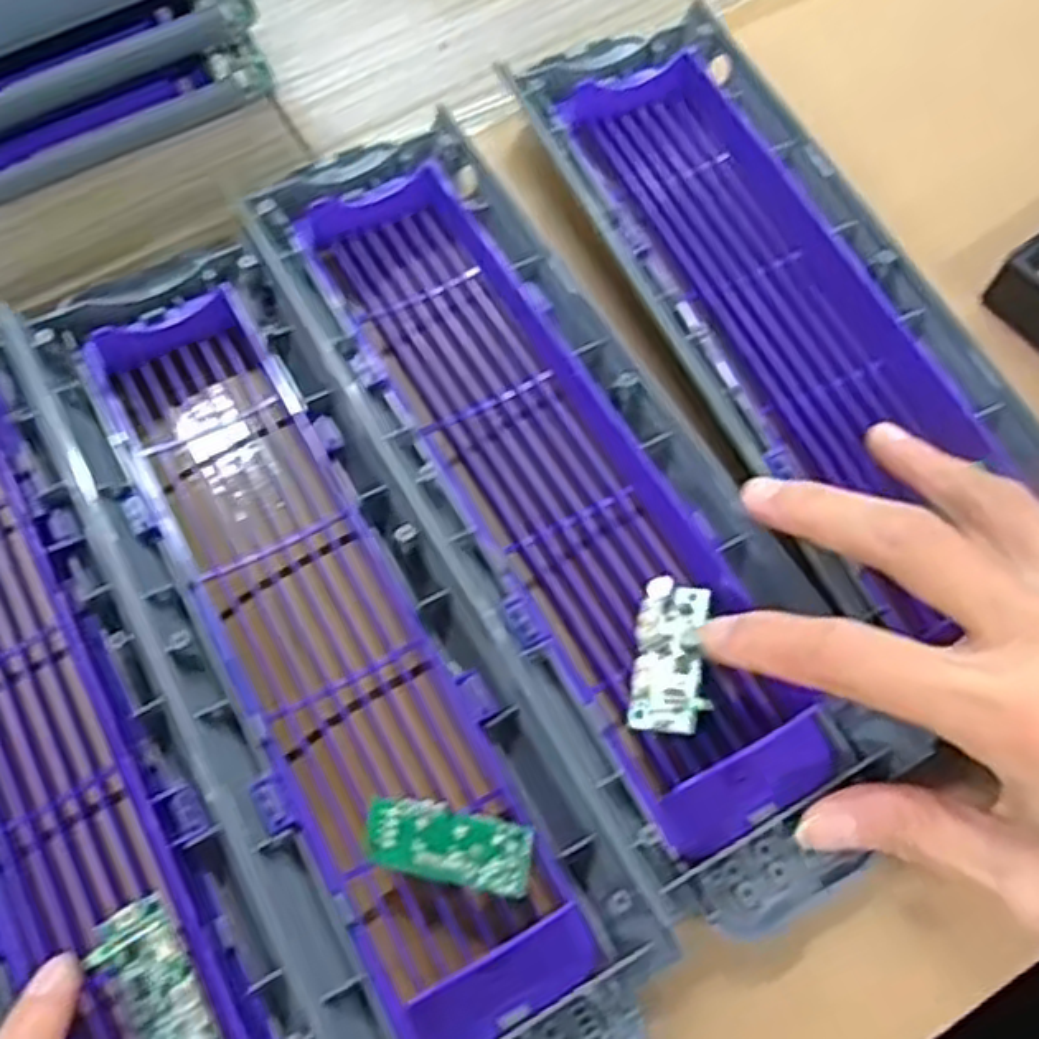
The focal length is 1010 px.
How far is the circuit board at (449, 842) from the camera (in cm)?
26.1
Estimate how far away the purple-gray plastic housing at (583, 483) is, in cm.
31.0
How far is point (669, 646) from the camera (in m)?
0.275
